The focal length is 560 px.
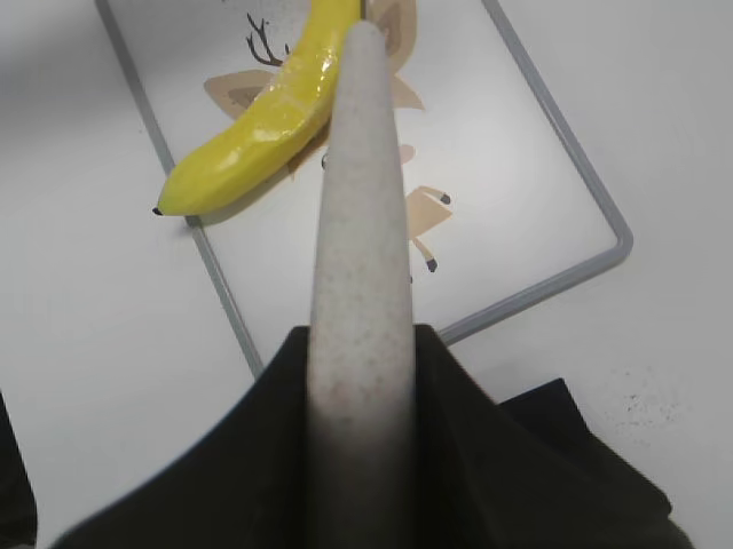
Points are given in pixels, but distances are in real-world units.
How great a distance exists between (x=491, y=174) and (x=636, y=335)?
0.113 m

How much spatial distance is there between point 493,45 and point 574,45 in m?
0.044

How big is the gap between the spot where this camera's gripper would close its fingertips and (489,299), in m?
0.193

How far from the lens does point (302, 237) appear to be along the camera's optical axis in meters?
0.324

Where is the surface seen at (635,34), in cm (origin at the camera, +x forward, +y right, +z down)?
(30.8, 14.5, -11.9)

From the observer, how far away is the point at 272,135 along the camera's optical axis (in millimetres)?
303

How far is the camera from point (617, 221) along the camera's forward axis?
0.966ft

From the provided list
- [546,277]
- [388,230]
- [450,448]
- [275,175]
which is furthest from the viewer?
[275,175]

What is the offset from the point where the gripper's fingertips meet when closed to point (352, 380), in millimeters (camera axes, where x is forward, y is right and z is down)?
(-31, -1, -5)

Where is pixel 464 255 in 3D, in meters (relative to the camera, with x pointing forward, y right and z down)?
(0.307, 0.052, 0.001)

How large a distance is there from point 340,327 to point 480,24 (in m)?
0.276

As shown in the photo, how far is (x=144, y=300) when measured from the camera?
1.129ft

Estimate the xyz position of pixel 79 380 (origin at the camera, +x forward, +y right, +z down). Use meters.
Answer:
(0.347, -0.177, 0.078)

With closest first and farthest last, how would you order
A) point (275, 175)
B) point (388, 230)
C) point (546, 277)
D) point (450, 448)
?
point (450, 448) < point (388, 230) < point (546, 277) < point (275, 175)

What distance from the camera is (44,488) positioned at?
34.4 centimetres

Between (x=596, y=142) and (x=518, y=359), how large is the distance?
0.125m

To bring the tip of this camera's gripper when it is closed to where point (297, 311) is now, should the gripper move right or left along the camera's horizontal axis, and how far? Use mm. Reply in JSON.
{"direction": "left", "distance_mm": 40}

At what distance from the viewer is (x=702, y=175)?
29.5cm

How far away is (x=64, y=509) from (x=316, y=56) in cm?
30.5

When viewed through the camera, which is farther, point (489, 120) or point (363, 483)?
point (489, 120)

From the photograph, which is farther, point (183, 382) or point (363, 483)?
point (183, 382)

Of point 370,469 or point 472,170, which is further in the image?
point 472,170

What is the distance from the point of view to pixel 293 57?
1.008 ft

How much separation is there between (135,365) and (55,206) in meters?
0.116

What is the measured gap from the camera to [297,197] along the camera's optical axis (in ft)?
1.074

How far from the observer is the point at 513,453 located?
0.073m

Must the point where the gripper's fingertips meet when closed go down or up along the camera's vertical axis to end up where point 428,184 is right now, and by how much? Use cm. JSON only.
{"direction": "up", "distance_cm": 6.4}
